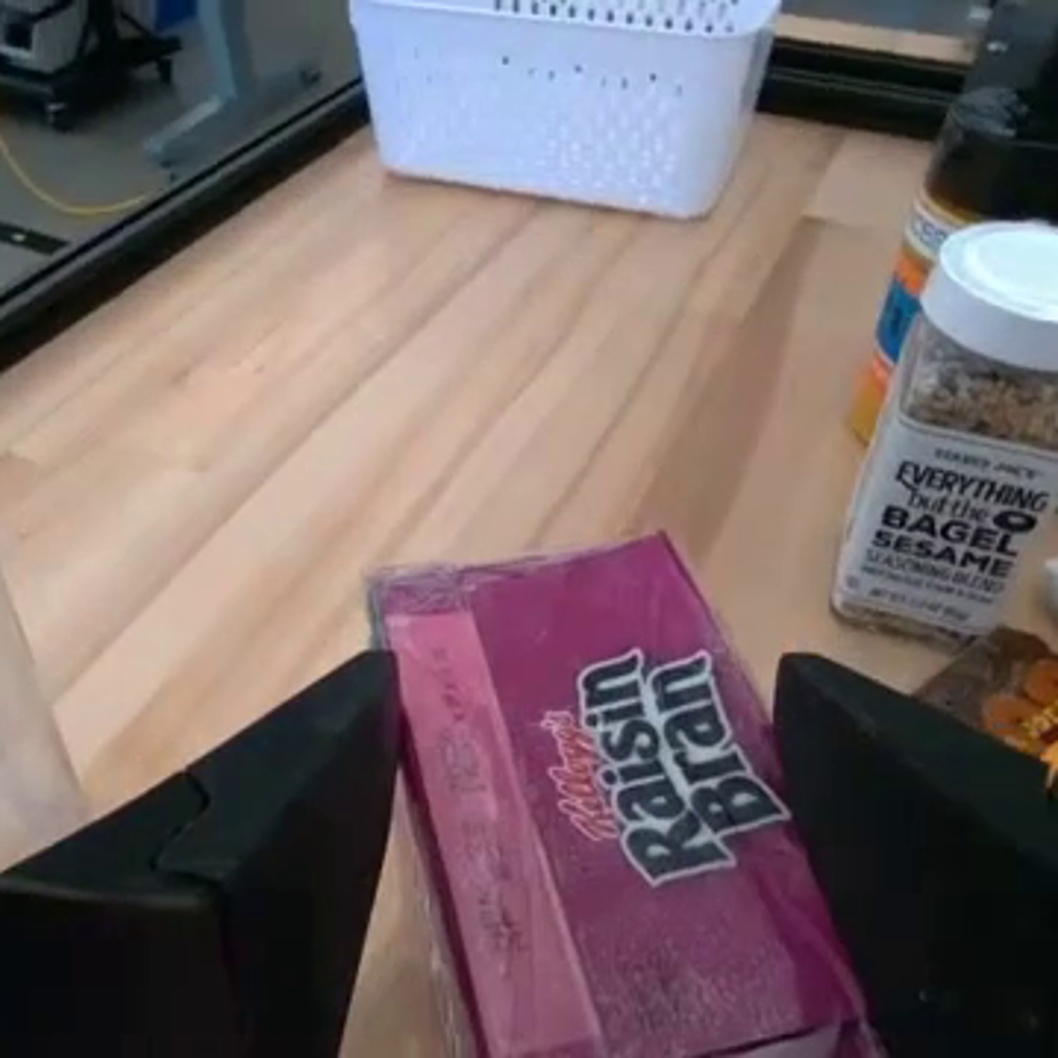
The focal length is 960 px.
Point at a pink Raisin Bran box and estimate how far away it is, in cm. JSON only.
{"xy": [633, 921], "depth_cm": 9.3}
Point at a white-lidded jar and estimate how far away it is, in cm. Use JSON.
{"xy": [1038, 295], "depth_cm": 20.0}
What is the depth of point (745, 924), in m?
0.093
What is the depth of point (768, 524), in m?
0.305
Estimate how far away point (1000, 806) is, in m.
0.068
